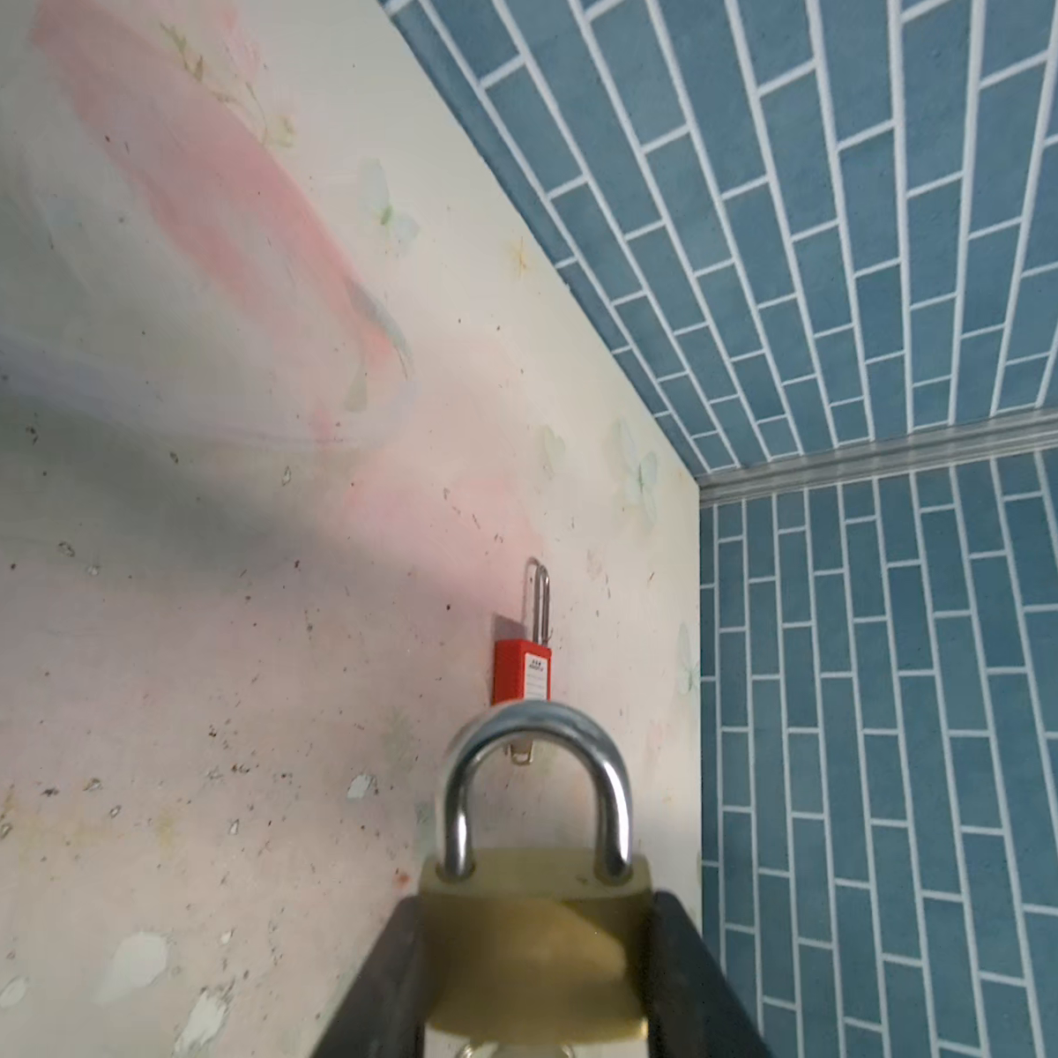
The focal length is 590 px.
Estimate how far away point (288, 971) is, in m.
0.240
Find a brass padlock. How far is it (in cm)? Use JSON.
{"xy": [533, 916], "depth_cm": 8.4}
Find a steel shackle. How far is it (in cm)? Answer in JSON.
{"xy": [551, 721], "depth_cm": 8.3}
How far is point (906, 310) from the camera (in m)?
0.559
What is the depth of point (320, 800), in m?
0.260
